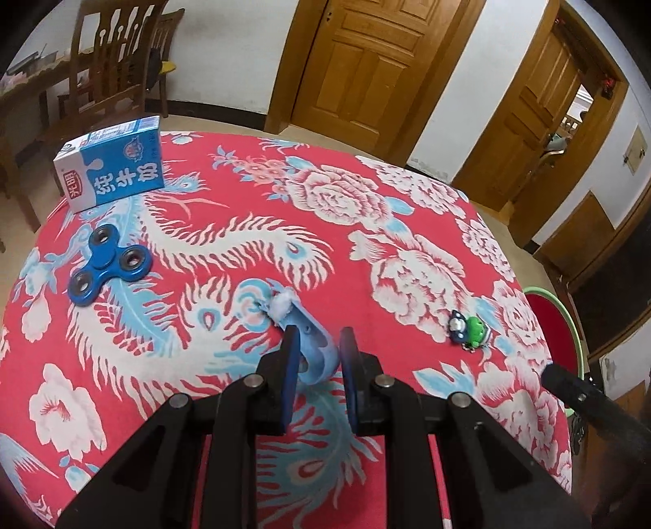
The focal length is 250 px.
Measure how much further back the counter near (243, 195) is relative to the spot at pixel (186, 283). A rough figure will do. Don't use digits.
Three inches.
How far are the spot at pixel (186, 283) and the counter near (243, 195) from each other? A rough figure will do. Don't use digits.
Four inches.
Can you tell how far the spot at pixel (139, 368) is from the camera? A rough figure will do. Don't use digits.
Four inches.
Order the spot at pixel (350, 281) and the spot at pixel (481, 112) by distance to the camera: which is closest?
The spot at pixel (350, 281).
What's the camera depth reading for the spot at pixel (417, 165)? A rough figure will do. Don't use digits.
Fifty-nine inches.
